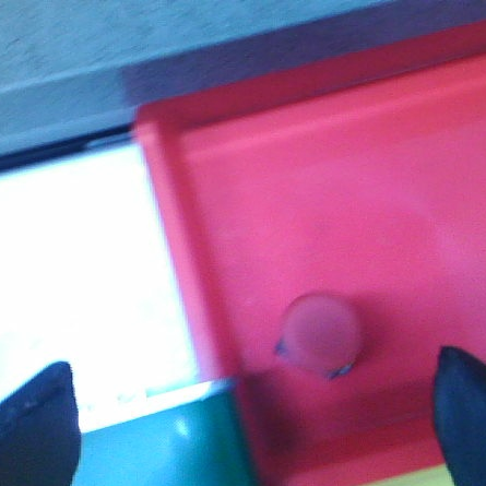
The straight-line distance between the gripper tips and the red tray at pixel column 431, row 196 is 10.5 inches.
